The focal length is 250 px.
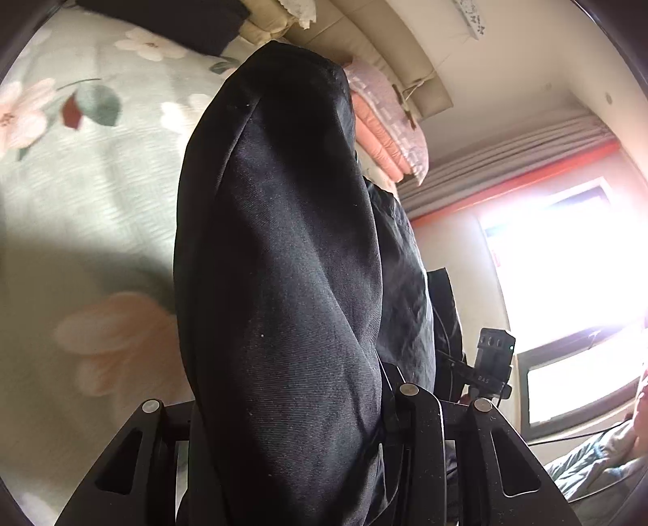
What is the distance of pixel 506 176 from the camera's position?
130.0 cm

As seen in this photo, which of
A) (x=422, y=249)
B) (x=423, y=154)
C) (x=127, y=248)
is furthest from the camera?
(x=422, y=249)

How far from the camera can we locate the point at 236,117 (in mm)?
67

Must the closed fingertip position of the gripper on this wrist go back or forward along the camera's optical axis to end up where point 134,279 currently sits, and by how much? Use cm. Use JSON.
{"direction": "forward", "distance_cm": 8.7}

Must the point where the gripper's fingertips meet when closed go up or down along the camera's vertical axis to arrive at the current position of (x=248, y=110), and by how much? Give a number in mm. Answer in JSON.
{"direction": "up", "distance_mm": 91}

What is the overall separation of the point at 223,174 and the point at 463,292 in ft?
5.584

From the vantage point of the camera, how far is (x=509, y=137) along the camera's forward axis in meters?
1.357

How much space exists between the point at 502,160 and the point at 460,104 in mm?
518

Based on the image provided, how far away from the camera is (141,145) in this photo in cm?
24.9

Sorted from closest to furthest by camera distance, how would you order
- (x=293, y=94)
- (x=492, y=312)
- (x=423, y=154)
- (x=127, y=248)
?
(x=293, y=94)
(x=127, y=248)
(x=423, y=154)
(x=492, y=312)

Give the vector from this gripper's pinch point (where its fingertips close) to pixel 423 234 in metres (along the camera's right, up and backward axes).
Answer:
(0.788, 0.351, -1.614)

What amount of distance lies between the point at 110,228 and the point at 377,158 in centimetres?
118.5

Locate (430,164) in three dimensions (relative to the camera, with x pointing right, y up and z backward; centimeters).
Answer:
(92.8, 93.2, -177.8)

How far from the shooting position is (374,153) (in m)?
1.099

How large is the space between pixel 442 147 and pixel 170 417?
2.234 metres

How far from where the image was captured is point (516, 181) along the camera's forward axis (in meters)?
1.251

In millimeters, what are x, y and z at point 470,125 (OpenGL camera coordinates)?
(1179, 1170, -1410)

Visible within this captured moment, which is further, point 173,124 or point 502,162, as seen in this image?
point 502,162

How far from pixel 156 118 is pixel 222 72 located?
0.964 ft

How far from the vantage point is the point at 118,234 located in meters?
0.213

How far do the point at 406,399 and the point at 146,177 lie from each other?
1.177 feet

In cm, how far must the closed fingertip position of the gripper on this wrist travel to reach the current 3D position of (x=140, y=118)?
40.2

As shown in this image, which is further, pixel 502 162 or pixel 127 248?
pixel 502 162

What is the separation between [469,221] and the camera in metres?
1.517

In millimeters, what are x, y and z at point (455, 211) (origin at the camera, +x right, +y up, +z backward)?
(974, 462, -1552)

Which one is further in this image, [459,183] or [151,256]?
[459,183]

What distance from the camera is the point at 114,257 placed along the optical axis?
20.5 cm
